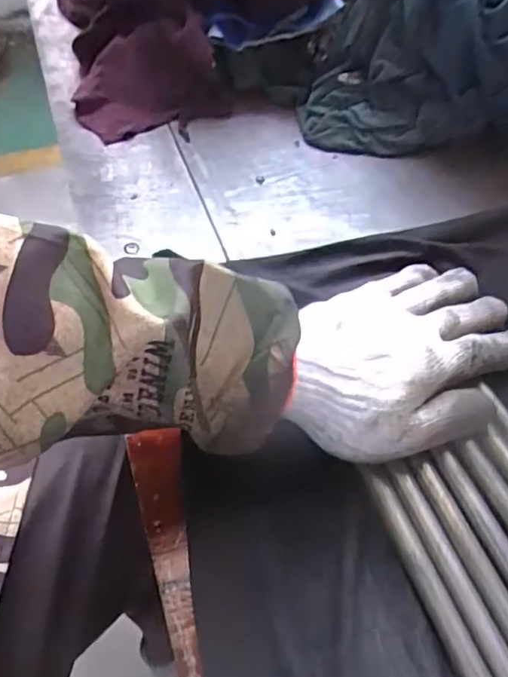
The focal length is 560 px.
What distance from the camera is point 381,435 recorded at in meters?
0.295

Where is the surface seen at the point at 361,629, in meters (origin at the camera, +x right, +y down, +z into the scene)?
(0.054, 0.146, 0.271)

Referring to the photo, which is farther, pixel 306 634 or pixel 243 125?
pixel 243 125

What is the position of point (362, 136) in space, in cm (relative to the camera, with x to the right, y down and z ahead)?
(10.3, -19.0, 54.1)

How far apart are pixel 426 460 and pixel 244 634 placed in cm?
13.6

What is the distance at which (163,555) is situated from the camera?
0.972ft

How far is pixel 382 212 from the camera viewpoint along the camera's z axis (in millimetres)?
477

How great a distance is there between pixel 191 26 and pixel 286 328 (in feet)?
1.421

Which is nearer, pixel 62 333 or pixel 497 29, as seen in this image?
pixel 62 333

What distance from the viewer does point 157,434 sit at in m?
0.343

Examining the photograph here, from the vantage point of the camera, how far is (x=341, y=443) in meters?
0.300

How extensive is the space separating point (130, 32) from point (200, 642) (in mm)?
578

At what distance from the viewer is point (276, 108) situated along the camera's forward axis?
0.584m

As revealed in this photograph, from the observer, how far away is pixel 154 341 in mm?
239

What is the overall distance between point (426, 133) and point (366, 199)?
110 mm

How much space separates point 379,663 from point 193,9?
0.578m

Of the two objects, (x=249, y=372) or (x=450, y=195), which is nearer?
(x=249, y=372)

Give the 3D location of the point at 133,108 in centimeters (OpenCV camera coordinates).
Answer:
(-11.7, -22.3, 56.1)

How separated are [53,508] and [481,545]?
28.2cm

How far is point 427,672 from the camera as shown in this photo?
0.847ft

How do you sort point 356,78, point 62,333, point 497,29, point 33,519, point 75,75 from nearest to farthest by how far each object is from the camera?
point 62,333, point 33,519, point 497,29, point 356,78, point 75,75

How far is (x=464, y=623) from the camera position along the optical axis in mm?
269

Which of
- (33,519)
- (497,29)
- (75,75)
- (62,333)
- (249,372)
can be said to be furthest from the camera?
(75,75)
